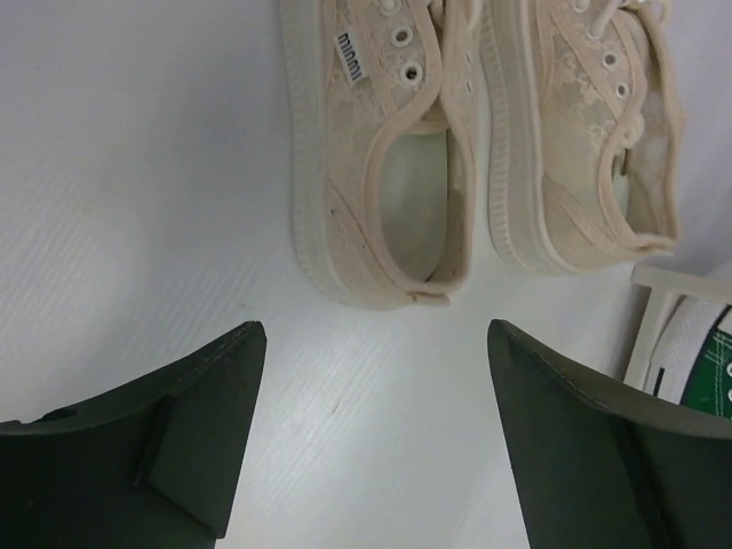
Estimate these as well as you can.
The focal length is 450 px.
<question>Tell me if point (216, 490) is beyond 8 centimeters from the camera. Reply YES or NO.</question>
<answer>YES</answer>
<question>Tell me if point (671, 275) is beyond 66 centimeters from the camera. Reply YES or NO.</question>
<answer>NO</answer>
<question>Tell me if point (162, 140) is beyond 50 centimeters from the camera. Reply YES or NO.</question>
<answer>NO</answer>
